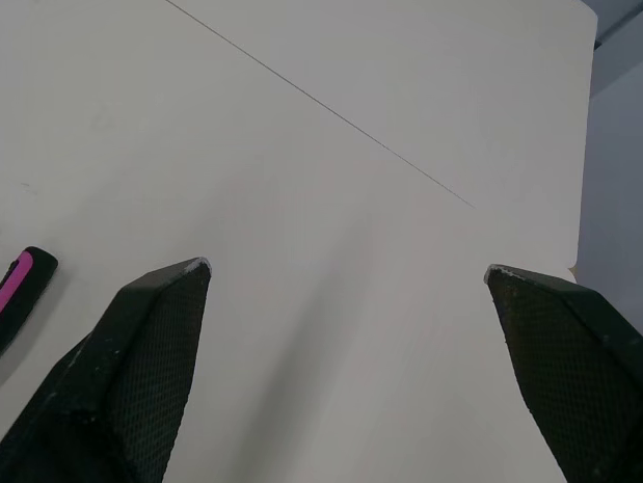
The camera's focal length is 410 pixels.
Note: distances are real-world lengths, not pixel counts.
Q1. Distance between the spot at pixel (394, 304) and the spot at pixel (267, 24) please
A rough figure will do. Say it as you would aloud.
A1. eight inches

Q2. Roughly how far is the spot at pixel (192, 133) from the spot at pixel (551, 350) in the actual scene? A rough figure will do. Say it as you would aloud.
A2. eight inches

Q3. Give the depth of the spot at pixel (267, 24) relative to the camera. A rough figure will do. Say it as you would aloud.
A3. eleven inches

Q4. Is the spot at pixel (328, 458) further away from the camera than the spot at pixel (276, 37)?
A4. no

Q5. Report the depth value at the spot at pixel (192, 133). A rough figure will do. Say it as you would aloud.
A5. nine inches

